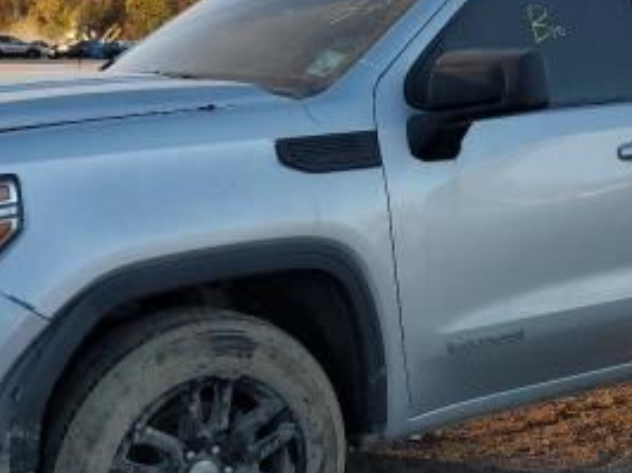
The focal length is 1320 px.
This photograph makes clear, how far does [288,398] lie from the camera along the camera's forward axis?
356 cm

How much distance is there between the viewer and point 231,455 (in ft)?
11.5

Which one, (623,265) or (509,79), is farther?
(623,265)

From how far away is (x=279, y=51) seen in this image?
13.8 ft

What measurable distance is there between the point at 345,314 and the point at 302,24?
3.54 ft

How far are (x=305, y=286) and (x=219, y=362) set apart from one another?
390mm

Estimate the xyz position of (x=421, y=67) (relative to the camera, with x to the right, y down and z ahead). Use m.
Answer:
(0.31, -0.49, 3.85)

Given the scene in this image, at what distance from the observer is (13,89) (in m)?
3.83

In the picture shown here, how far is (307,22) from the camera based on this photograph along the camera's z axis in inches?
169

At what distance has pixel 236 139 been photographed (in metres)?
3.47

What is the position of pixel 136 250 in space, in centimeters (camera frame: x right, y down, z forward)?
(-43, 4, 325)

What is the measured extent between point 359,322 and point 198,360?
521 millimetres

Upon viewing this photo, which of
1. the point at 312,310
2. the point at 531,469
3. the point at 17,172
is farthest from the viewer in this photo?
the point at 531,469

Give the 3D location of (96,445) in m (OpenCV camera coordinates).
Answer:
(-0.54, 0.51, 3.24)

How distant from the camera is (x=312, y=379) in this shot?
360 centimetres

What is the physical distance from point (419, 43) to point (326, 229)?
0.70m

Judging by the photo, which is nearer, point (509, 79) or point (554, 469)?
point (509, 79)

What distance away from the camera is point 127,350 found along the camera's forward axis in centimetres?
330

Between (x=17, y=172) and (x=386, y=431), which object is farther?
(x=386, y=431)

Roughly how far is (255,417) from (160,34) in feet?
6.74

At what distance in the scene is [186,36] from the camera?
4818mm

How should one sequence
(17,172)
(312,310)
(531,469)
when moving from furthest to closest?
(531,469) > (312,310) > (17,172)

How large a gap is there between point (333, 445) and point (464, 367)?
0.51 m
